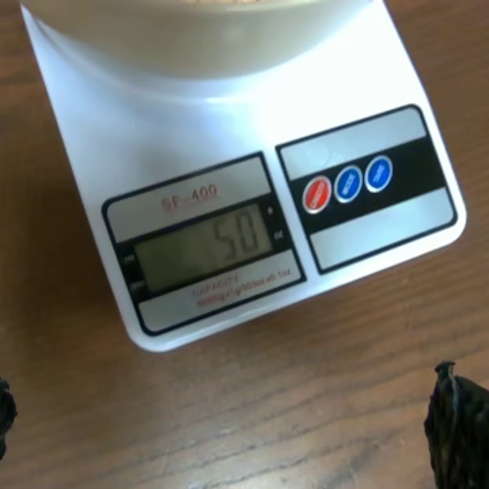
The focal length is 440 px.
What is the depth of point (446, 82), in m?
0.21
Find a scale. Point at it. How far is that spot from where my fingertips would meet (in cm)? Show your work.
Where the fingertips would meet: at (219, 401), depth: about 9.5 cm
Scale: at (266, 178), depth: about 17.5 cm
Forward = object depth - fingertip depth = 17.5 - 9.5 = 8.0 cm
Right of the fingertips: about 1.8 cm
Down from the fingertips: about -6.0 cm
Distance = sqrt(forward^2 + right^2 + down^2) = sqrt(8.0^2 + 1.8^2 + (-6.0)^2) = 10.2 cm
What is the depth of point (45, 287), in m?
0.18
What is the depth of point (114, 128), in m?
0.17
